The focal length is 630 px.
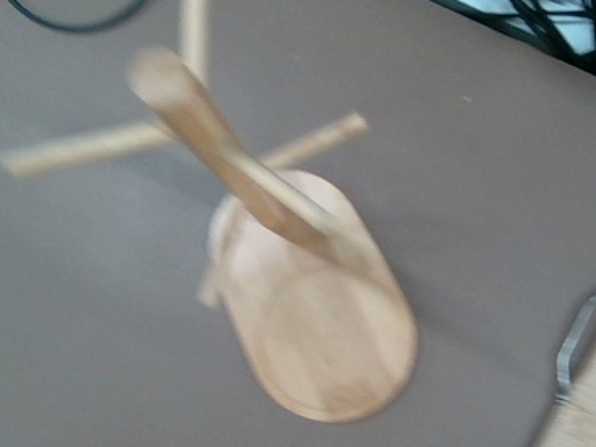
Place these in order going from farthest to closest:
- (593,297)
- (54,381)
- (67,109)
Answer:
(67,109) > (54,381) > (593,297)

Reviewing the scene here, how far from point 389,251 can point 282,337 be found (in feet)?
0.378

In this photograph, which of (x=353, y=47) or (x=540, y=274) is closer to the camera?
(x=540, y=274)

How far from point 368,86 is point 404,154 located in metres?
0.069

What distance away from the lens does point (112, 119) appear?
0.583 meters

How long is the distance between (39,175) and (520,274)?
1.416ft

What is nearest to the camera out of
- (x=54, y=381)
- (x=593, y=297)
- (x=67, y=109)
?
(x=593, y=297)

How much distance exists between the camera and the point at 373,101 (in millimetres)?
556

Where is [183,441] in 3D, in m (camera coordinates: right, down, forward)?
(-0.096, 0.184, 0.520)

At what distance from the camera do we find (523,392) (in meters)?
0.495

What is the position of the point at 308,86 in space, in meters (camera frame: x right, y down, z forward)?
(0.010, -0.119, 0.566)

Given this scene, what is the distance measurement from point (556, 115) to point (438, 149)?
0.104 meters

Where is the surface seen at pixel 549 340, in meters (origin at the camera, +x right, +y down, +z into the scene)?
(0.207, 0.096, 0.500)

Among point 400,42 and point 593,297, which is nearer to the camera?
point 593,297

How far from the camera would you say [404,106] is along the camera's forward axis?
1.810ft

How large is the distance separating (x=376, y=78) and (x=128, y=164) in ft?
0.761

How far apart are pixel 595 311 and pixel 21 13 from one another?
0.578 meters

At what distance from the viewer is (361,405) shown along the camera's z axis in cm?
49.9

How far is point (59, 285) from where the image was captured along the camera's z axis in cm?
55.9

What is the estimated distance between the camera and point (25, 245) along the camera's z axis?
570 mm

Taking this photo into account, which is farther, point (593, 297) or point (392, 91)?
point (392, 91)

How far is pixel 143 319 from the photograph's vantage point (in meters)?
0.544

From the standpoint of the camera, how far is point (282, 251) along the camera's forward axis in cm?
53.1
